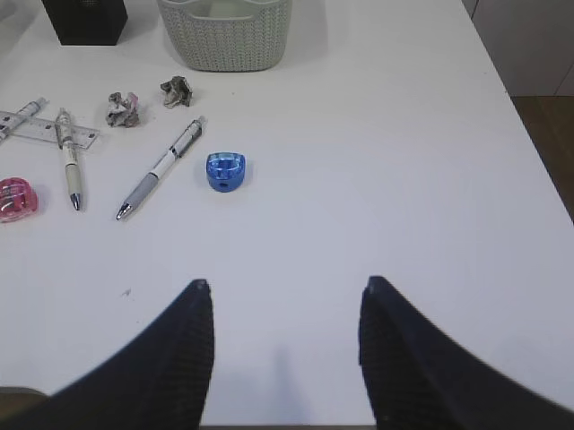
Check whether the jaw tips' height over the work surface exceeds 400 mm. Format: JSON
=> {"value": false}
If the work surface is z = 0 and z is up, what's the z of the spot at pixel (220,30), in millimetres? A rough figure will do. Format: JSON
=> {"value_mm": 63}
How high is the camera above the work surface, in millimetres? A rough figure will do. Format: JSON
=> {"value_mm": 330}
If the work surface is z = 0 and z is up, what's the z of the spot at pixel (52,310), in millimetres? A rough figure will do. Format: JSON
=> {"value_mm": 0}
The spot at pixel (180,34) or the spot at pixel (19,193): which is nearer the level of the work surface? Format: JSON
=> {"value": "spot at pixel (19,193)"}
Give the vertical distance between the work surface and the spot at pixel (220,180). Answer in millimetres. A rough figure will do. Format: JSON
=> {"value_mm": 16}
